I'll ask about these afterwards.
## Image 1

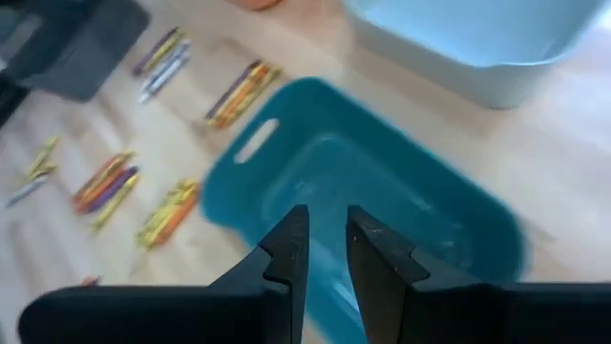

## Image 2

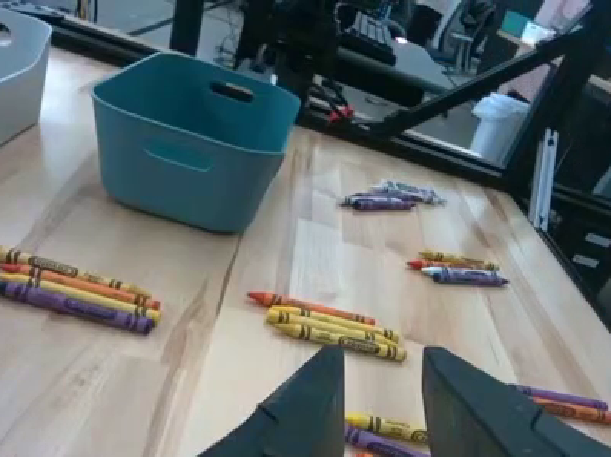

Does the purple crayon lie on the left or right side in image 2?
Left
